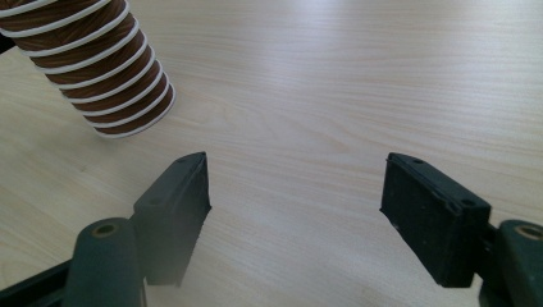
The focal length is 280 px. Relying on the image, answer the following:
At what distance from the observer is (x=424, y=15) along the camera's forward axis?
0.294m

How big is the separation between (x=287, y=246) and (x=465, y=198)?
0.359ft

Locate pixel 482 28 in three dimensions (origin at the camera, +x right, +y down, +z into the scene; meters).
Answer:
(0.198, -0.117, 0.260)

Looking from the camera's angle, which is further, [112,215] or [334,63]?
[334,63]

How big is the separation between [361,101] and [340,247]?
124 mm

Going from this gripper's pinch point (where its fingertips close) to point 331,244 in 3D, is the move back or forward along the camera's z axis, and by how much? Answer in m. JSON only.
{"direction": "forward", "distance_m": 0.045}

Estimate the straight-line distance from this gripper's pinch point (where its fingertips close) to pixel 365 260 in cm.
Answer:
7.5

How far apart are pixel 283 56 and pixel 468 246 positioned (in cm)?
25.9

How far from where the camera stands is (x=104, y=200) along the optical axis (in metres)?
0.213

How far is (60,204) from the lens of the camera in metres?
0.219

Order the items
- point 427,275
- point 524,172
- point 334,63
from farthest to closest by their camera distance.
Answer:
1. point 334,63
2. point 524,172
3. point 427,275

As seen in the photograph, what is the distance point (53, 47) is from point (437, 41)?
0.318m

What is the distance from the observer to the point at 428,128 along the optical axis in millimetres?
197

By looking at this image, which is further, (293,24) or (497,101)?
(293,24)

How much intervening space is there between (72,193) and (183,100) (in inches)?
4.93

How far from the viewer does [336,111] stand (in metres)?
0.226

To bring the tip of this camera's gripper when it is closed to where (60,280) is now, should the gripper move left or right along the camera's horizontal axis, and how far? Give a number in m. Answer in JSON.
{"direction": "left", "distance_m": 0.053}

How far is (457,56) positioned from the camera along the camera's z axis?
0.789 feet

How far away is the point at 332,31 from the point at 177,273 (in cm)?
30.3

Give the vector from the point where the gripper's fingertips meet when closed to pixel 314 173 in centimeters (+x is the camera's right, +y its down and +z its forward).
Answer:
(2.1, 0.7, 7.9)

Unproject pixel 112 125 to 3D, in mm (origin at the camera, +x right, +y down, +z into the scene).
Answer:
(-142, -24, 247)

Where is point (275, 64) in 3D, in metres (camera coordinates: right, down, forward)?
(0.005, -0.092, 0.287)

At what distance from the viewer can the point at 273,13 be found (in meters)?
0.368

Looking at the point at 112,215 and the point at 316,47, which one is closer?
the point at 112,215

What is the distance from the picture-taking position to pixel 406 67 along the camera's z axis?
245 millimetres

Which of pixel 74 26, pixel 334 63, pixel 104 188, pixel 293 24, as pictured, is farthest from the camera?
pixel 293 24

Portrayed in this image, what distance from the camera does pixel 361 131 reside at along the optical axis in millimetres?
207
